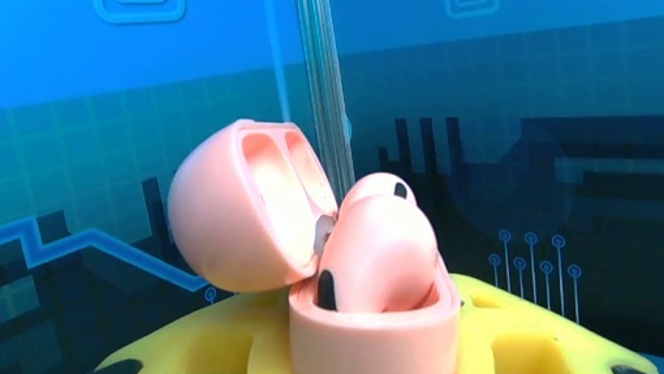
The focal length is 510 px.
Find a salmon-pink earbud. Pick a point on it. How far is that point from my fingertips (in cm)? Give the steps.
Where the fingertips would meet: pixel (373, 308), depth ≈ 9.3 cm
Salmon-pink earbud: pixel (380, 259), depth ≈ 6.0 cm
Ahead = object depth − fingertip depth = 6.0 − 9.3 = -3.3 cm
Right of the fingertips ≈ 0.0 cm
Down from the fingertips ≈ -1.8 cm
Distance = √(ahead² + right² + down²) = √((-3.3)² + 0.0² + (-1.8)²) = 3.8 cm
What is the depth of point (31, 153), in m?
0.497
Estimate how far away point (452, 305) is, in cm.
6.3
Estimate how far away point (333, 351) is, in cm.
5.4
